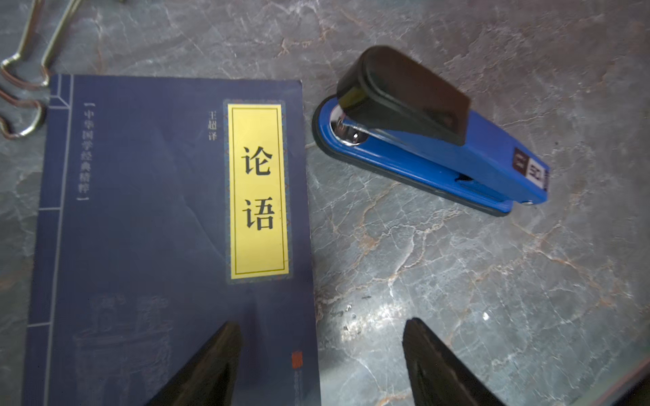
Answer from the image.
Q: What's the z-distance of the spot at (577, 110) from the camera?
A: Roughly 0.212 m from the viewpoint.
Q: I need to know: is the spot at (268, 143) nearer the camera than the spot at (399, 73) is? Return a boolean.
A: false
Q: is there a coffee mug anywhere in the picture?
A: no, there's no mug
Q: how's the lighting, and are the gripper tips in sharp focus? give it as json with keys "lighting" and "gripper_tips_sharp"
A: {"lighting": "dim overall, with some glare on the surface", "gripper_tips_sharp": false}
Q: Check whether the spot at (435, 272) lies at a greater depth than the dark blue book seen at (157, 228). Return a boolean.
A: true
Q: how far away is the dark blue book seen at (157, 228) from the spot at (123, 125)
A: Roughly 0.057 m in a straight line.
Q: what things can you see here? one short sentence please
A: there's a dark blue book with a yellow title label, a blue and black stapler, a bent metal wire object and two dark gripper fingertips on a grey marbled surface.
